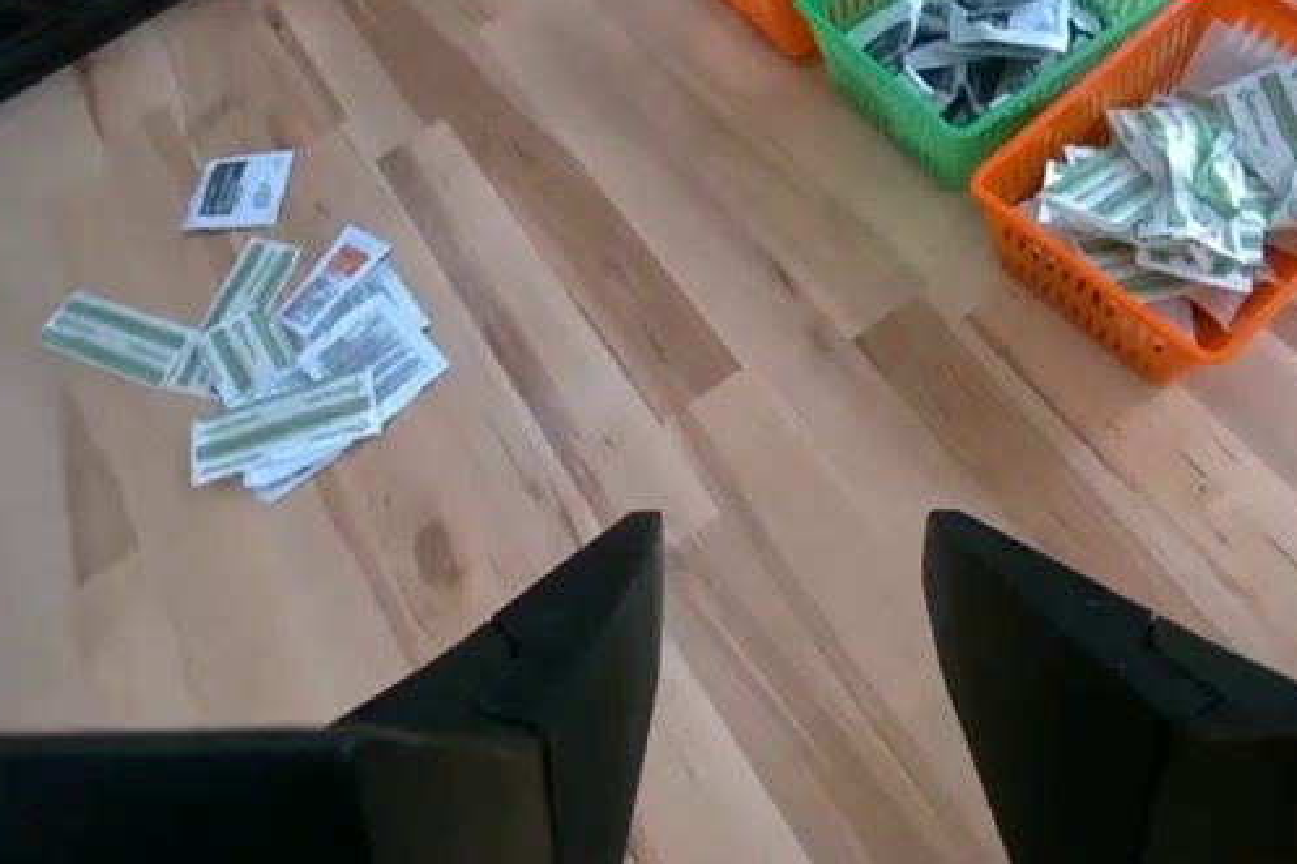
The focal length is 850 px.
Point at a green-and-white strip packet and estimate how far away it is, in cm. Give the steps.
Position in the image: (306, 421)
Edges: (192, 451), (374, 405)
Apparent span = sqrt((374 - 192)^2 + (451 - 405)^2) = 188 px
Actual span ≈ 9.0 cm
Depth = focal length * actual span / apparent span = 850 * 9.0 / 188 = 40.7 cm
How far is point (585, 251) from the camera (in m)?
0.409
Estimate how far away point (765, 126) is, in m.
0.423
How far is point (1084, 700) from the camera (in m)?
0.068
